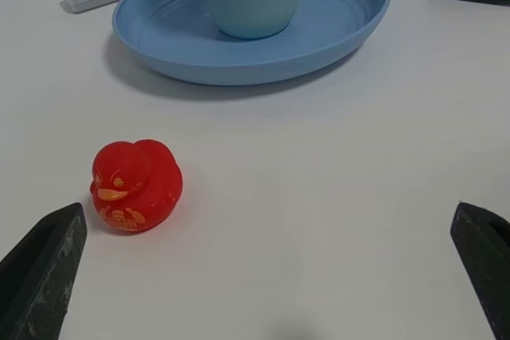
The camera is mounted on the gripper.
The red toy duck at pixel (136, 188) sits 0.233 meters from the camera.
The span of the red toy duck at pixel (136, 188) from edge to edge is 0.044 meters.
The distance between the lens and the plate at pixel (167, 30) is 0.392 meters.
